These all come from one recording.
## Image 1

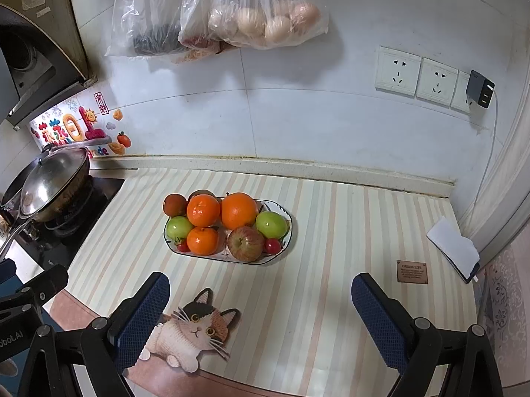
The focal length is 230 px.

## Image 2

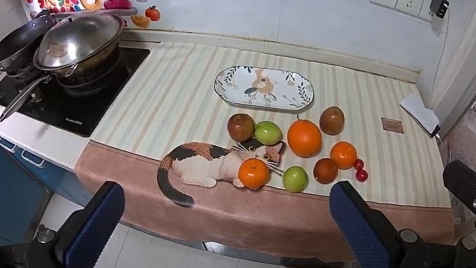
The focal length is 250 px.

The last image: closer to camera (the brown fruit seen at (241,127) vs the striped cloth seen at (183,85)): The brown fruit.
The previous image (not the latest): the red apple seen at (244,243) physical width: 0.065 metres.
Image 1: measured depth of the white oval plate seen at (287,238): 0.431 metres.
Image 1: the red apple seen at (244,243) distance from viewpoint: 0.384 metres.
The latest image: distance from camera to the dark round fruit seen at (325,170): 0.485 metres.
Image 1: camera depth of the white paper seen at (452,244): 0.373 metres.
